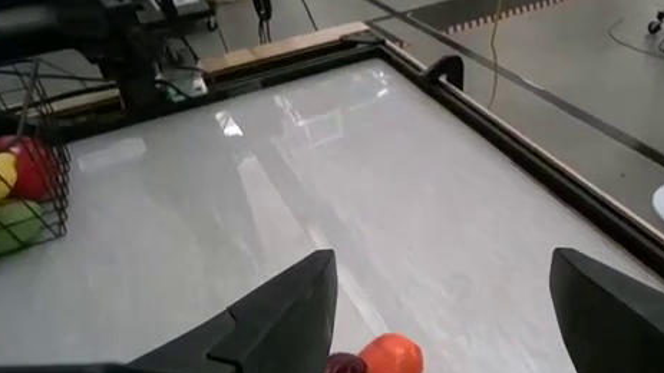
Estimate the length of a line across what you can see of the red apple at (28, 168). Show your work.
Actual span ≈ 6.8 cm
Opposite edges: (16, 138), (40, 199)
Apparent span = √((40 − 16)² + (199 − 138)²) = 66 px
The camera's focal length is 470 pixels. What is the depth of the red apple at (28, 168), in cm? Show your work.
Depth = focal length × actual span ÷ apparent span = 470 × 6.8 ÷ 66 = 48.4 cm
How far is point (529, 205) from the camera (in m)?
0.48
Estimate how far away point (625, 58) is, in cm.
273.7
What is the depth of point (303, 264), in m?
0.10
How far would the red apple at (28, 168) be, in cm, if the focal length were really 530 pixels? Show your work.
Depth = focal length × actual span ÷ apparent span = 530 × 6.8 ÷ 66 = 54.6 cm
